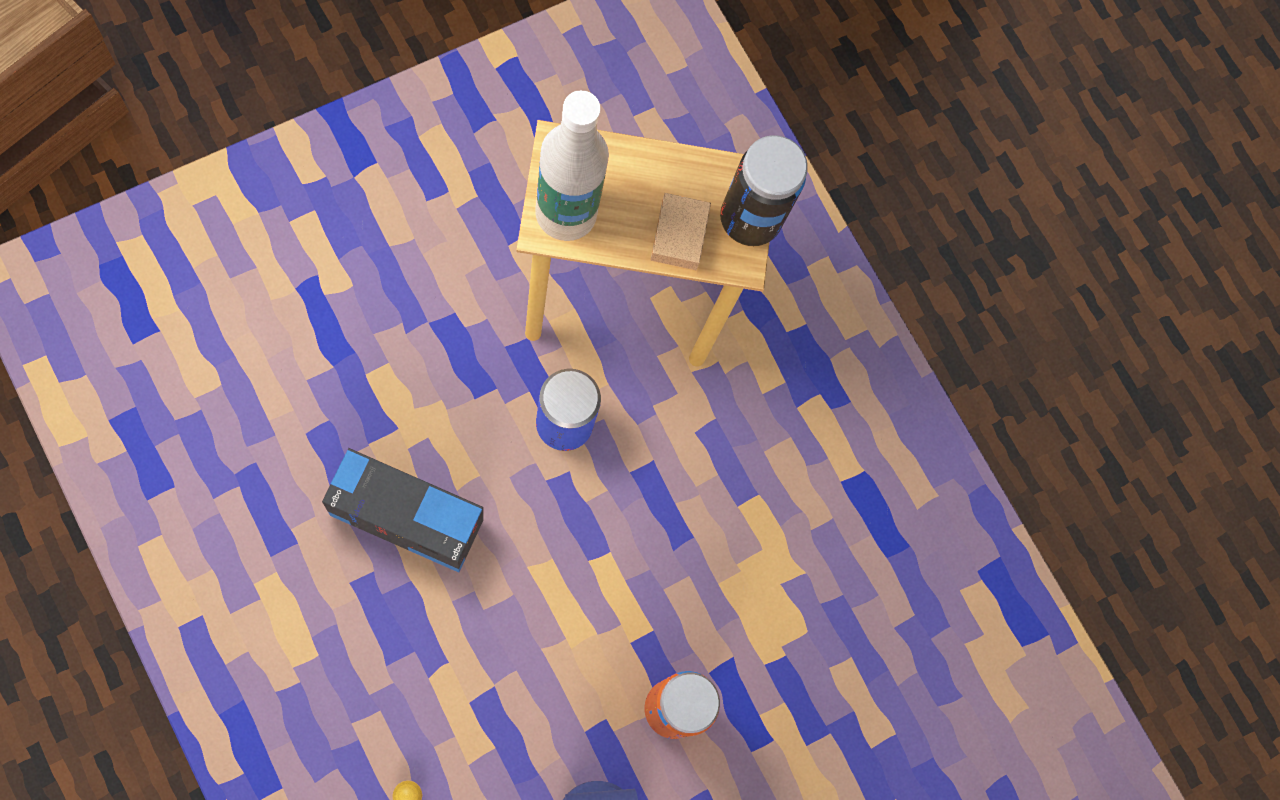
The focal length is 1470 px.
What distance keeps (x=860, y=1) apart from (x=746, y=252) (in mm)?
1429

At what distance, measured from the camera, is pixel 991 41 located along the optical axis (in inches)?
106.76

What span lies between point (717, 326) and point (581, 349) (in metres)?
0.210

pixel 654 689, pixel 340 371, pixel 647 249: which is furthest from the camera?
pixel 340 371

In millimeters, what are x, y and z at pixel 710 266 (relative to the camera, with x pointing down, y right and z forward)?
(-130, 68, 1429)

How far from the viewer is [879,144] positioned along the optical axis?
8.651ft

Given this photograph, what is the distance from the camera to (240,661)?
62.65 inches

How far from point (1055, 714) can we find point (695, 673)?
45.5cm

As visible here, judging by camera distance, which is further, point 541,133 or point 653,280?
point 653,280

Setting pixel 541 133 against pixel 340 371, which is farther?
pixel 340 371

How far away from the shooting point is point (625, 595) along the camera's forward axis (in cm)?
165.2

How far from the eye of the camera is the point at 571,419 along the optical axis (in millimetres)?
1570

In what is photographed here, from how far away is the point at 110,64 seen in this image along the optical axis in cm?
223.3

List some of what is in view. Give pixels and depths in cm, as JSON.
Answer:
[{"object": "box", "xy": [403, 510], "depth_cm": 155.9}, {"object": "can", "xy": [567, 409], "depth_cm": 157.2}]

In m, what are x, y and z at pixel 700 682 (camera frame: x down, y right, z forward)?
(0.286, 0.061, 1.493)

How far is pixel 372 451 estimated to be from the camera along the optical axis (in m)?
1.662

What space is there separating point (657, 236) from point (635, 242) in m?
0.030

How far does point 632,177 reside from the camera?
1444 mm
